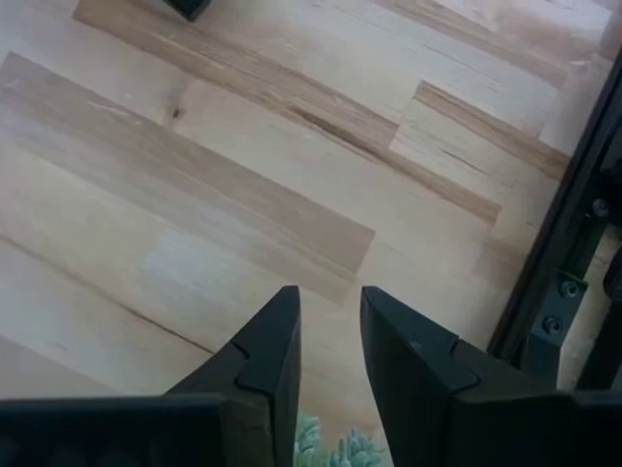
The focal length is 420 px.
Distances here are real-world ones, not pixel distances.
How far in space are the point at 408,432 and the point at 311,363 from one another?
15.2 cm

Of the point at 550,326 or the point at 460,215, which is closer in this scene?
the point at 550,326

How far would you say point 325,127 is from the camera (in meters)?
0.231

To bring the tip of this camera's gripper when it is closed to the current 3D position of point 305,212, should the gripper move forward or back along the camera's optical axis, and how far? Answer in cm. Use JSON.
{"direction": "forward", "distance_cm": 11.9}

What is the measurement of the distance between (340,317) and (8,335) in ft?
0.568

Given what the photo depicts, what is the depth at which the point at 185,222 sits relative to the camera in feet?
0.731

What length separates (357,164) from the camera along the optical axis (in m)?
0.232

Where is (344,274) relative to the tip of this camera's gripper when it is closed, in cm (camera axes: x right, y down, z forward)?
(1.0, 0.4, 11.9)

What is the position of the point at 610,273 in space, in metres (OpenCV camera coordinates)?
(0.132, 0.017, 0.188)

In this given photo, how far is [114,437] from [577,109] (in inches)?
11.13

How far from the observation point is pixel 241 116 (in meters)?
0.227

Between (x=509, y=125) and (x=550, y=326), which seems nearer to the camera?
(x=550, y=326)

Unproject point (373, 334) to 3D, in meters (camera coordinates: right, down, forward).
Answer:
(0.014, 0.023, 0.096)

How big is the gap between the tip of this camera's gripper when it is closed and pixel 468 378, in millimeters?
48

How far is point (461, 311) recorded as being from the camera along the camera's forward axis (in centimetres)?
23.3

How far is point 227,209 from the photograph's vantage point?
0.225 meters

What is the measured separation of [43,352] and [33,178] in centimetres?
9.1

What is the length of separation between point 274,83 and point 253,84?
1.1 cm

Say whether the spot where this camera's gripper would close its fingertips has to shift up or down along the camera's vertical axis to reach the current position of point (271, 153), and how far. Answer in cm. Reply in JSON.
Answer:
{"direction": "up", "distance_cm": 6.1}

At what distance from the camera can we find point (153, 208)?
222 millimetres

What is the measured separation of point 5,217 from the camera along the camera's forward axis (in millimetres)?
215

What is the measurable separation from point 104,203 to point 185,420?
8.34 inches

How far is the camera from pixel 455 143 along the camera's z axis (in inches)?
9.33

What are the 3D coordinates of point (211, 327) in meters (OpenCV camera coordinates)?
(-0.052, 0.049, 0.222)
